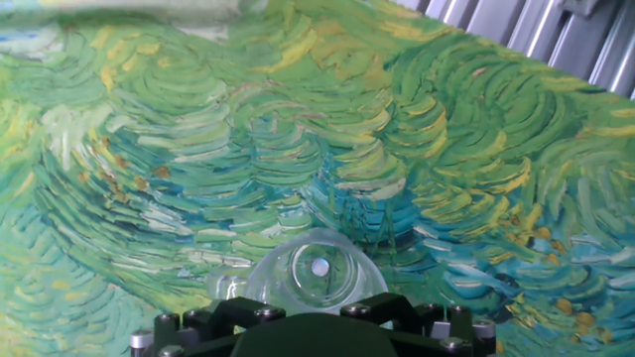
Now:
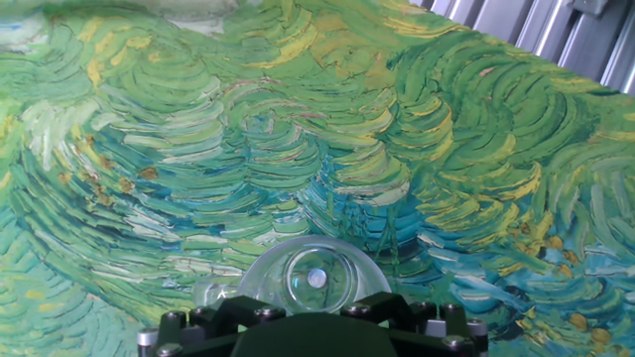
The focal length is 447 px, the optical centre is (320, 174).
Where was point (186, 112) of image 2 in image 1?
[194, 114]
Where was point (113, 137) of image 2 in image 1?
[127, 138]
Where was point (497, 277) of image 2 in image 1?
[488, 265]
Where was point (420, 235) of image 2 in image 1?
[415, 227]
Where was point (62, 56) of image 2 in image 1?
[76, 62]
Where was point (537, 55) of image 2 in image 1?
[527, 55]
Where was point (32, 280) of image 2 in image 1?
[57, 271]
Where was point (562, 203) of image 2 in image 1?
[550, 196]
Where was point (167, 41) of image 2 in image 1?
[175, 47]
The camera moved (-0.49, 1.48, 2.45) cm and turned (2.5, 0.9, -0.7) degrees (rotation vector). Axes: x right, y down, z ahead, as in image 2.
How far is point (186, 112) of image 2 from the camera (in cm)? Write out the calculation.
Match in image 1: (194, 114)
Lens distortion: small
With the camera's turn undone = (194, 114) rotated by (-2.5, -0.9, 0.7) degrees = (188, 132)
Disparity in y = 132 - 112 = 20 px
Pixels from centre = 132 - 174 = -42 px
Depth = (focal length * move down - pixels from centre * move ahead) / disparity = (447 * 1.48 - (-42) * 2.45) / 20 = (661.56 - (-102.9)) / 20 = 764.46 / 20 = 38.2 cm
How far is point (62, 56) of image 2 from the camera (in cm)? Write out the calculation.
Match in image 1: (76, 62)
Lens distortion: small
With the camera's turn undone = (76, 62) rotated by (-2.5, -0.9, 0.7) degrees = (71, 79)
Disparity in y = 79 - 56 = 23 px
Pixels from centre = 79 - 174 = -95 px
Depth = (focal length * move down - pixels from centre * move ahead) / disparity = (447 * 1.48 - (-95) * 2.45) / 23 = (661.56 - (-232.75)) / 23 = 894.31 / 23 = 38.9 cm
